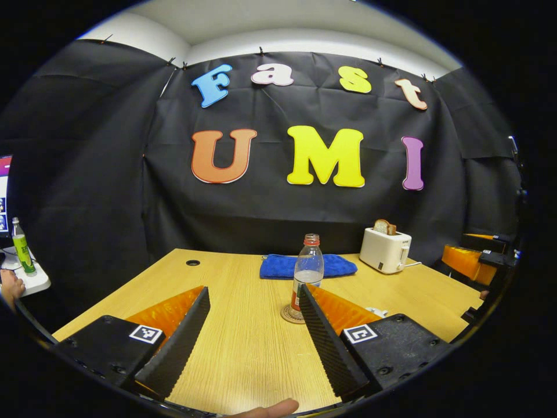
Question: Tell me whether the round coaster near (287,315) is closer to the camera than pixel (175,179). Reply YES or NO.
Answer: YES

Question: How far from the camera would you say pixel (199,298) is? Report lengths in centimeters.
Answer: 11.1 cm

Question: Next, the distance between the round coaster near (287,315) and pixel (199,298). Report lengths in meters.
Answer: 0.306 m

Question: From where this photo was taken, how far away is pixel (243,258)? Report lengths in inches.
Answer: 27.7 in

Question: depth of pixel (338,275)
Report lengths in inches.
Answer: 22.1 in

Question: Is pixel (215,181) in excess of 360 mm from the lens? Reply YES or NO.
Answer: YES

